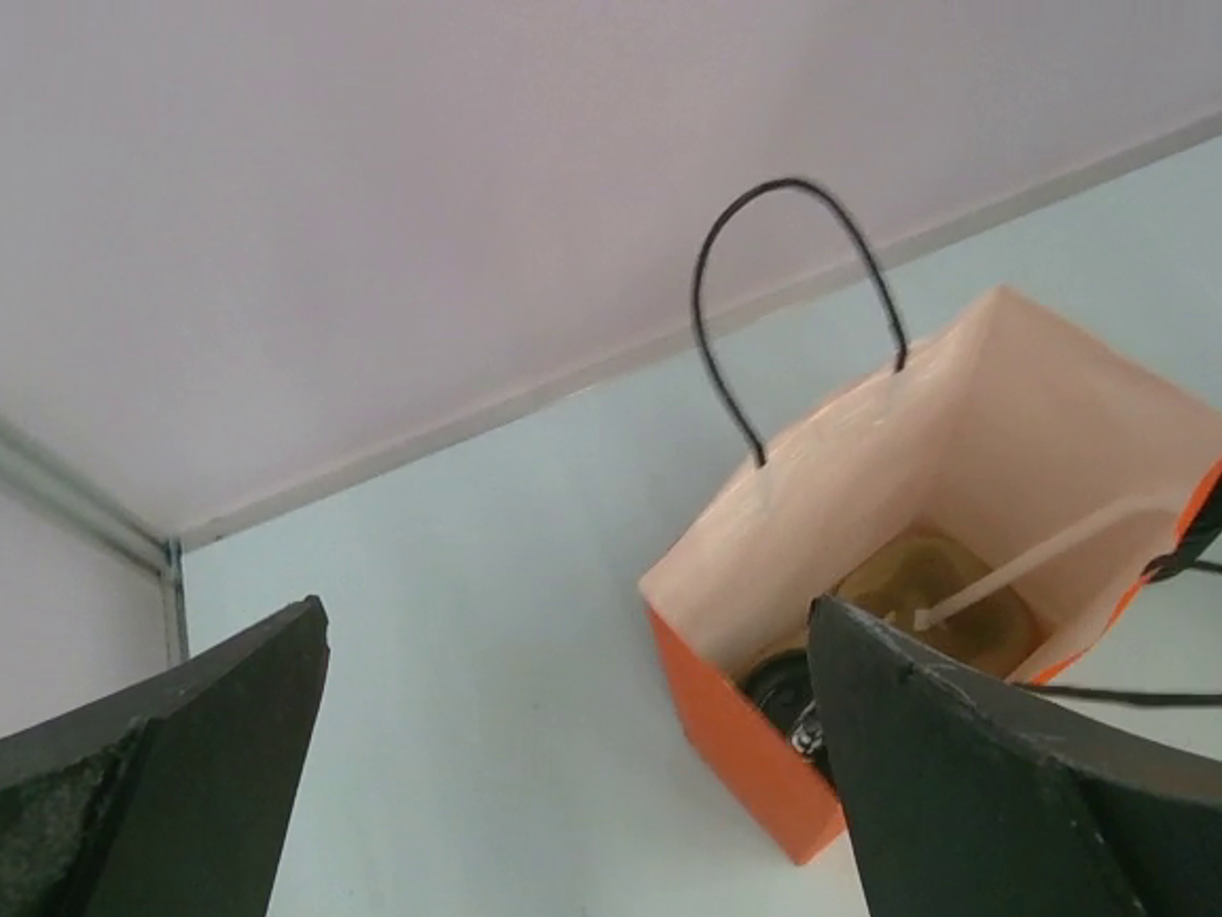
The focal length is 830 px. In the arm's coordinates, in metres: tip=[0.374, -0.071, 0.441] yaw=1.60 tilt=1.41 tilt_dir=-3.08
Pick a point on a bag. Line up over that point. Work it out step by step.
Bag: pixel (1011, 433)
Where the gripper would land: (718, 879)
Gap right in the picture ≈ 0.174 m
Gap up in the picture ≈ 0.180 m
Picture right, in the arm's axes = (cos(yaw), sin(yaw)) = (cos(1.60), sin(1.60)) = (-0.029, 1.000)
Picture up, in the arm's axes = (-sin(yaw), cos(yaw)) = (-1.000, -0.029)
Move = gap right × picture right + gap up × picture up = 0.174 × (-0.029, 1.000) + 0.180 × (-1.000, -0.029) = (-0.185, 0.169) m
Goal = tip + move = (0.374, -0.071) + (-0.185, 0.169) = (0.189, 0.098) m
Distance to move = √((-0.185)² + 0.169²) = 0.251 m
Lined up before the move (within 0.02 m)? 0.251 ≥ 0.02, so no
